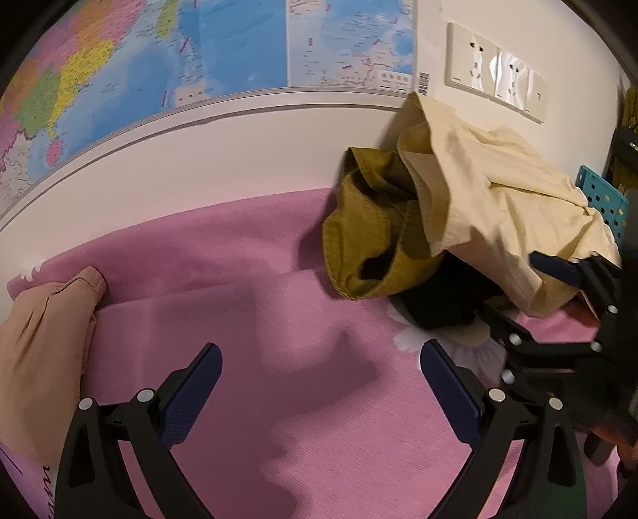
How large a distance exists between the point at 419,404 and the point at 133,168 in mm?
367

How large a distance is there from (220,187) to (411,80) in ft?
0.82

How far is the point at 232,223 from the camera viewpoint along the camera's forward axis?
0.853ft

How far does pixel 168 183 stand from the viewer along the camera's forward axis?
9.20 inches

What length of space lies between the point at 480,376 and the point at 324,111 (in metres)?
0.28

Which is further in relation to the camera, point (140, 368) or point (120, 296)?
point (120, 296)

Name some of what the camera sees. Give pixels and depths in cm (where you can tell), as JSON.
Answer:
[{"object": "cream garment", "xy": [491, 192]}, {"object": "olive-brown garment", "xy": [371, 240], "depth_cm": 19.7}, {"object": "folded peach garment", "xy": [40, 343]}, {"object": "pink blanket", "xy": [247, 319], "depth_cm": 19.7}, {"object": "map", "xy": [160, 52]}, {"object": "teal perforated basket", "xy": [602, 192]}]

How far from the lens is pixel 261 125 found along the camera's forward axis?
0.696 ft

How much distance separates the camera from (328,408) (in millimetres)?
148

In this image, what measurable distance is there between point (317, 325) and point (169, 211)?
22.6 centimetres

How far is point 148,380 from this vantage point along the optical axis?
15.1 cm

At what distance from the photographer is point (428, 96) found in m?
0.21

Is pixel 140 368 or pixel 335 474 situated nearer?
pixel 335 474

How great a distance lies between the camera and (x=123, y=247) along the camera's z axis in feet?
0.79

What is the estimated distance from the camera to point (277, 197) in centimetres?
26.7

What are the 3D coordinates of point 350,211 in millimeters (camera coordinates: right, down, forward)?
(28, -54, 211)

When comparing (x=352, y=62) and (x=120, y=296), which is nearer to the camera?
(x=352, y=62)

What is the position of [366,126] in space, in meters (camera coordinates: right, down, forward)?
(0.052, -0.159, 0.229)
